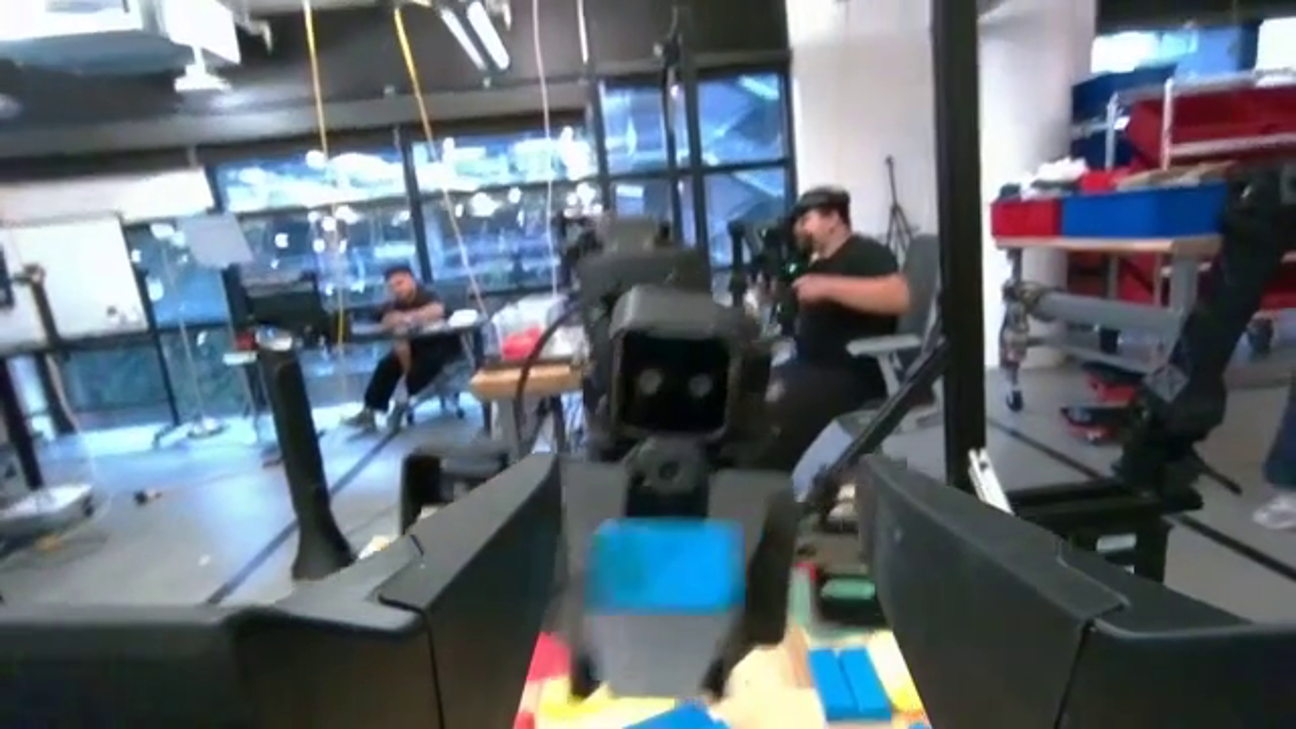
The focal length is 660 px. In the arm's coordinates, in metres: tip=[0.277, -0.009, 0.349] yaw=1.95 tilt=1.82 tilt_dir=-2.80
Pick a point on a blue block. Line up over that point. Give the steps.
Blue block: at (663, 565)
Where the gripper would land: (721, 540)
Error right in the picture ≈ -0.011 m
Error up in the picture ≈ -0.002 m
Picture right, in the arm's axes = (cos(yaw), sin(yaw)) = (cos(1.95), sin(1.95)) = (-0.370, 0.929)
Picture up, in the arm's axes = (-sin(yaw), cos(yaw)) = (-0.929, -0.370)
Move = error right × picture right + error up × picture up = -0.011 × (-0.370, 0.929) + (-0.002) × (-0.929, -0.370) = (0.006, -0.009) m
New position = tip + move = (0.277, -0.009) + (0.006, -0.009) = (0.283, -0.018) m
Distance to move = √(0.006² + (-0.009)²) = 0.011 m
Lined up to begin with (within 0.02 m)? 0.011 < 0.02, so yes
